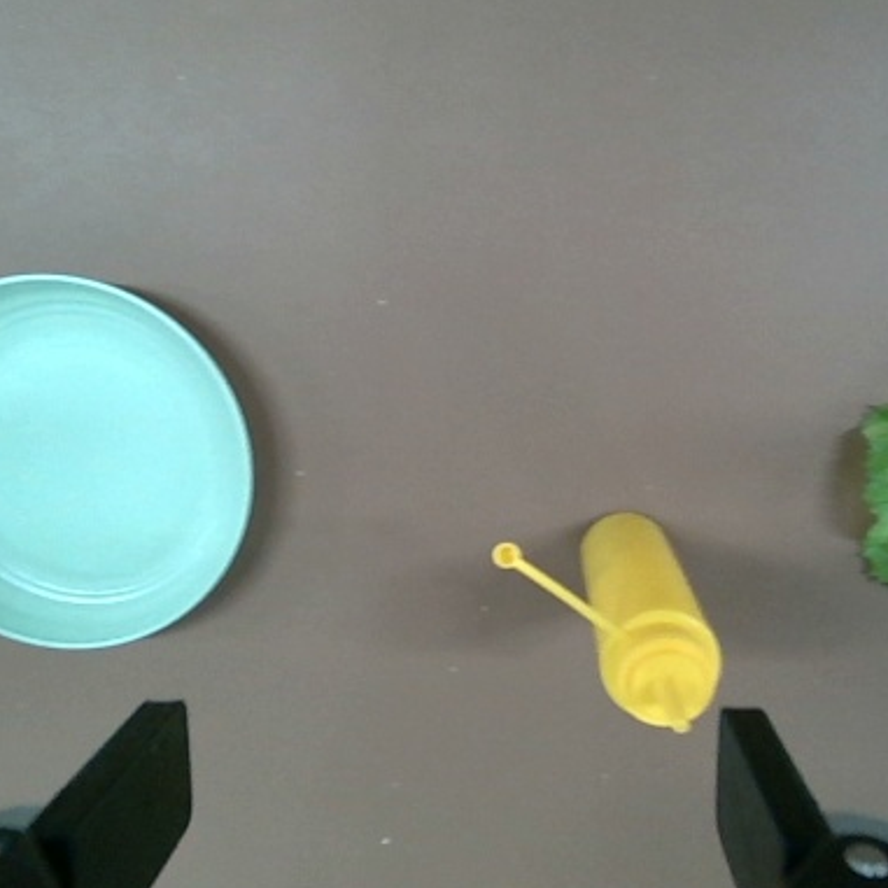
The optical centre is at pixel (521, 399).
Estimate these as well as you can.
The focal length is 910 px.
In cm, how far is the yellow bottle from the fingertips along x, y and z, given camera axes x right, y down, z forward? Positive values mean it lies in that axis's positive direction from the fingertips.
(6.4, 3.4, 18.5)
